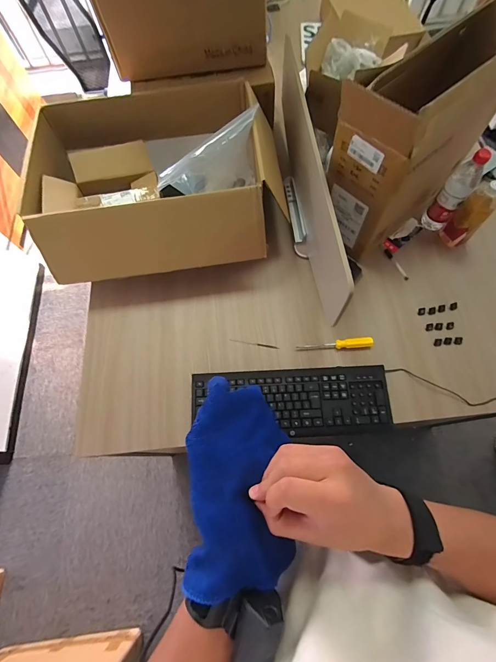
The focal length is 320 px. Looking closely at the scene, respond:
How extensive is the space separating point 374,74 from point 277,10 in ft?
4.12

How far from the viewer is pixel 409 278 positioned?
86.7cm

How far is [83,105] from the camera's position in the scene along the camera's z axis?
825 mm

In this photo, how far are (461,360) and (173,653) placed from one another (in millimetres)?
794

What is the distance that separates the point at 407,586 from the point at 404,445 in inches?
51.06

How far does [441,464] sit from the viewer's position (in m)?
1.40

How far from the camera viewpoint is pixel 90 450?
0.70 m

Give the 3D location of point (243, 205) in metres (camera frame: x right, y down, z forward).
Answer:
(-0.009, -0.278, 0.711)

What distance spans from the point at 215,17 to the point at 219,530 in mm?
1045

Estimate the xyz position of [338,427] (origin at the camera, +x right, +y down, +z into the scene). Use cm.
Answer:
(19.9, 21.4, 70.6)

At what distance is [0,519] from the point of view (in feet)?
4.26

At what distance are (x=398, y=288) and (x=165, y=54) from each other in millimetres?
856

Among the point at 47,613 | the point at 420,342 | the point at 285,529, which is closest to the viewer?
the point at 285,529

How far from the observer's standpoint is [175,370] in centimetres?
78.4

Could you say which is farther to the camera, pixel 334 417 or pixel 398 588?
pixel 334 417

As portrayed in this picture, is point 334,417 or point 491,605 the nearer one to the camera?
point 491,605

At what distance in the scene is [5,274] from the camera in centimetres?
150.0

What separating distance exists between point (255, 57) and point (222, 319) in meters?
0.70

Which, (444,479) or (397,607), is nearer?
(397,607)

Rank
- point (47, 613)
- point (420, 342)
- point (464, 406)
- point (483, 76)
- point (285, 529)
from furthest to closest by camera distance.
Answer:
point (47, 613), point (420, 342), point (464, 406), point (483, 76), point (285, 529)

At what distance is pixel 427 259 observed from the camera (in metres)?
0.89

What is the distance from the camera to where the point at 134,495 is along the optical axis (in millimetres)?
1390

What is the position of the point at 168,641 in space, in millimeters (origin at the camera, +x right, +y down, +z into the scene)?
(-73, 282, 291)
